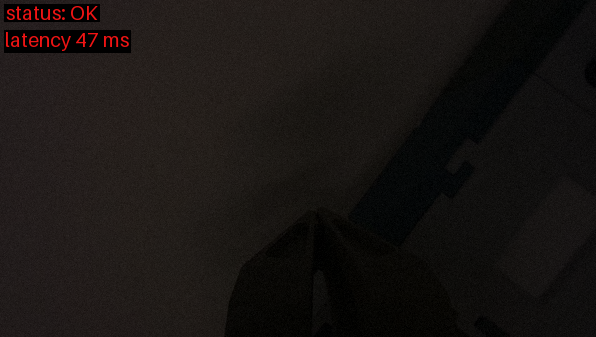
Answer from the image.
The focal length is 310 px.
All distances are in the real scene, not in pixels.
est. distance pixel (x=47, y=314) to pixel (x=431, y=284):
26.1 centimeters.
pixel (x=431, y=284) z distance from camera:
7.4 centimeters.
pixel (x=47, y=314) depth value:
21.2 centimeters.
